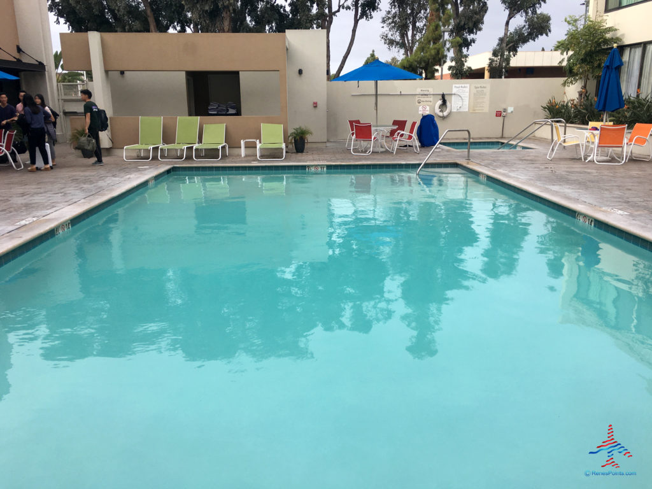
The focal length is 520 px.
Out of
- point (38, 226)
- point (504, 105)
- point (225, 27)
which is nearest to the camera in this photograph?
point (38, 226)

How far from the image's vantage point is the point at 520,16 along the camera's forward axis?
31.4 meters

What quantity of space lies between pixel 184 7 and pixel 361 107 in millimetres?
9390

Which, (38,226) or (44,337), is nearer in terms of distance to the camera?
(44,337)

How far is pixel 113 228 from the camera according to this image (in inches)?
241

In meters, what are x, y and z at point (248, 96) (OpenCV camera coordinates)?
(-2.30, -4.40, 15.52)

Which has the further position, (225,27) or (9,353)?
(225,27)

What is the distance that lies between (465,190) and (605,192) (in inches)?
78.5

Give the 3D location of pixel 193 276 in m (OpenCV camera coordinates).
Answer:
(-1.14, 0.27, 4.50)

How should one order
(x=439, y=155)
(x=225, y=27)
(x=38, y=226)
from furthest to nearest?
(x=225, y=27), (x=439, y=155), (x=38, y=226)

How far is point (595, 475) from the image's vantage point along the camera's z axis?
209cm

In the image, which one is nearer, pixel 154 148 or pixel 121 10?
pixel 154 148

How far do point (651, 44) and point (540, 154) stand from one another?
3654 mm

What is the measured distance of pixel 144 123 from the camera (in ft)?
37.9

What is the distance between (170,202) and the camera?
7605 millimetres

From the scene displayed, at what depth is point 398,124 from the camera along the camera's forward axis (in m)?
13.0

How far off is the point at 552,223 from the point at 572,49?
10.3m

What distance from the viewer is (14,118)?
937 centimetres

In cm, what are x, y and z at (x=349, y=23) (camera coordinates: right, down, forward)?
(112, -1033, 2444)

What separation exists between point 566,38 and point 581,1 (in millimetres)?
7786

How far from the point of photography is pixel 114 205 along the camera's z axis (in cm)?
721

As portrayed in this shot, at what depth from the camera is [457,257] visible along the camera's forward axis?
4969 mm

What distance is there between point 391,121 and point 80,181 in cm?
1000
